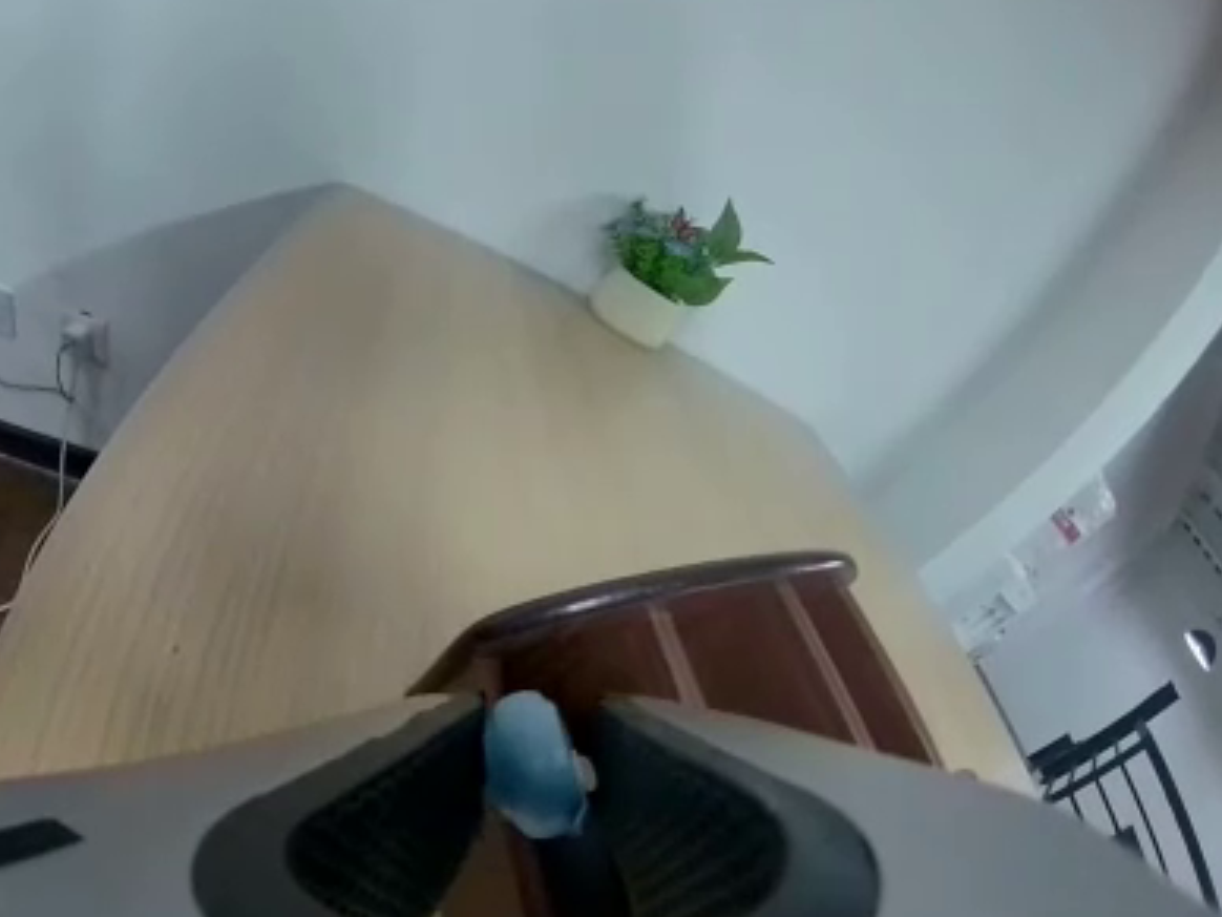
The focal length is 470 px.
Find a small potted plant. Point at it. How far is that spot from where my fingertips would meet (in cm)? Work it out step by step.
Where the fingertips would meet: at (514, 681), depth ≈ 10.7 cm
Small potted plant: at (669, 263), depth ≈ 58.8 cm
Ahead = object depth - fingertip depth = 58.8 - 10.7 = 48.1 cm
Right of the fingertips ≈ 17.1 cm
Down from the fingertips ≈ -30.8 cm
Total distance = √(ahead² + right² + down²) = √(48.1² + 17.1² + (-30.8)²) = 59.6 cm
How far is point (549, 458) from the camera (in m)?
0.337
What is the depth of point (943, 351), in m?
0.891
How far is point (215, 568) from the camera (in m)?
0.159
